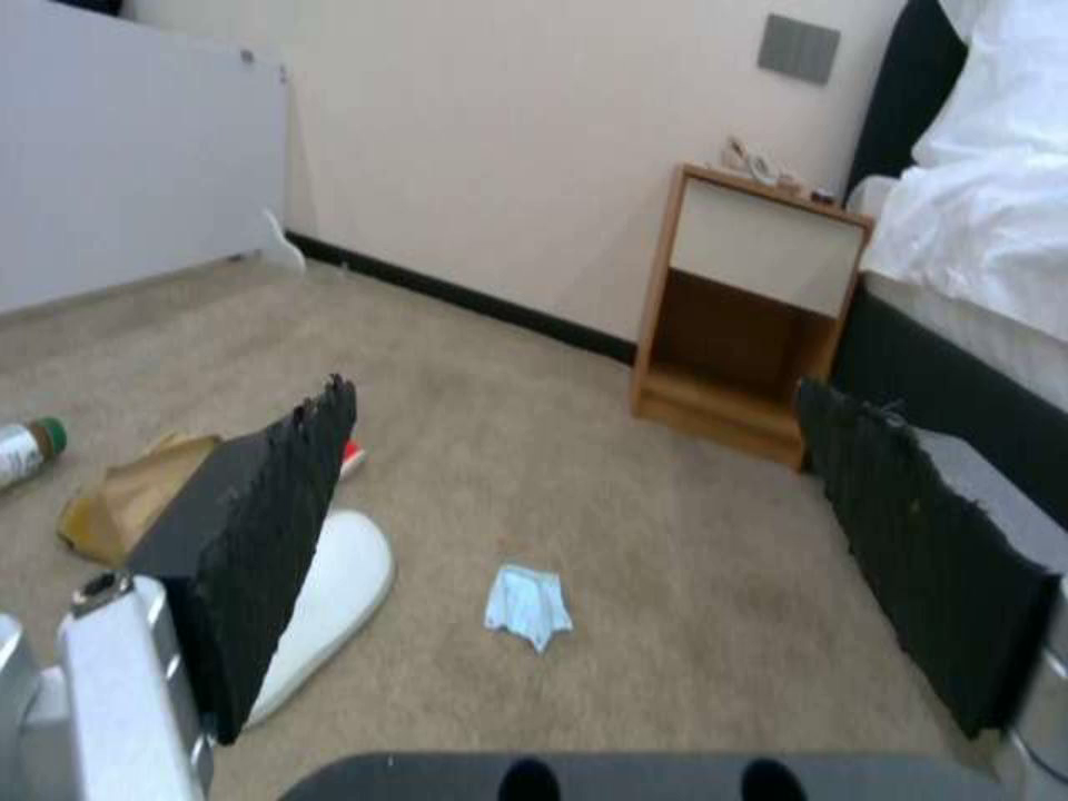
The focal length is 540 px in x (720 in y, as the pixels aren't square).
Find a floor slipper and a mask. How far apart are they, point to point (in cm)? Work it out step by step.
Floor slipper: pixel (328, 605), depth ≈ 59.7 cm
Mask: pixel (526, 602), depth ≈ 70.5 cm
Offset across the image ≈ 22.0 cm
Depth offset = 70.5 − 59.7 = 10.8 cm
Distance = √(offset across the image² + depth offset²) = √(22.0² + 10.8²) = 24.5 cm
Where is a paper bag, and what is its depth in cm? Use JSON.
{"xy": [129, 502], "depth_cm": 61.1}
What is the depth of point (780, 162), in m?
1.389
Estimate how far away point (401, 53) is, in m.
1.484
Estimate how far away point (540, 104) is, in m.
1.454
